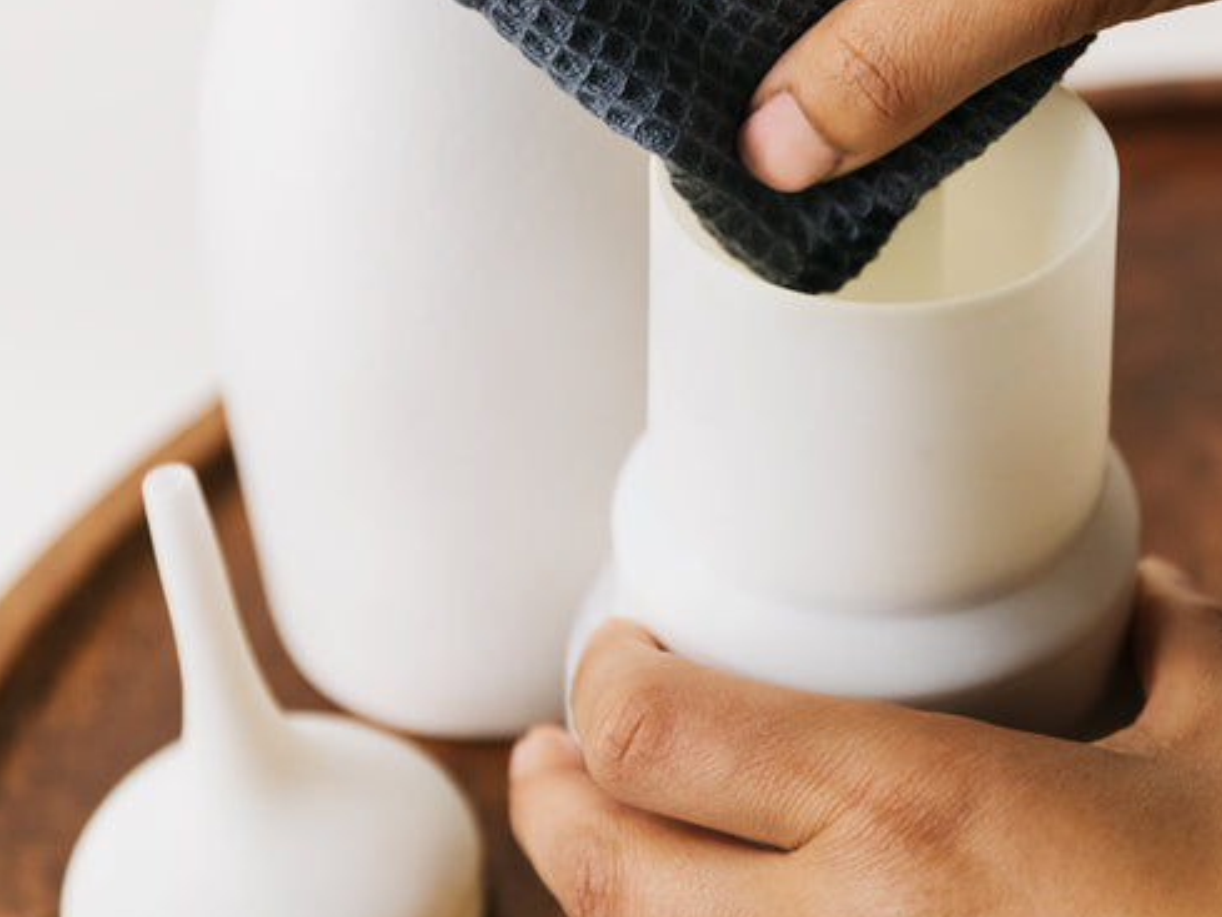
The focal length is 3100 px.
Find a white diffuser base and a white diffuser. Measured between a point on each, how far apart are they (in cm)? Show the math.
White diffuser base: pixel (888, 648), depth ≈ 57.3 cm
White diffuser: pixel (411, 251), depth ≈ 61.9 cm
Offset in the image plane ≈ 11.7 cm
Depth offset = 61.9 - 57.3 = 4.6 cm
Straight-line distance = √(offset in the image plane² + depth offset²) = √(11.7² + 4.6²) = 12.6 cm
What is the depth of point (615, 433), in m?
0.651
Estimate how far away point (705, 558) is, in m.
0.585
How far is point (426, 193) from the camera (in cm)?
61.6
